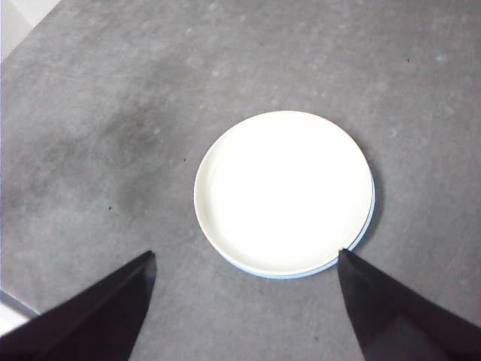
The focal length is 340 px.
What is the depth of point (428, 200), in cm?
37.0
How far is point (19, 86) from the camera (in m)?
0.67
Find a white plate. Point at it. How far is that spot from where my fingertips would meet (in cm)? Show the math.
Where the fingertips would meet: at (249, 261), depth ≈ 12.3 cm
White plate: at (284, 186), depth ≈ 41.5 cm
Forward = object depth − fingertip depth = 41.5 − 12.3 = 29.2 cm
Right of the fingertips ≈ 4.6 cm
Down from the fingertips ≈ -2.1 cm
Total distance = √(forward² + right² + down²) = √(29.2² + 4.6² + (-2.1)²) = 29.6 cm
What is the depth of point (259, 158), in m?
0.44
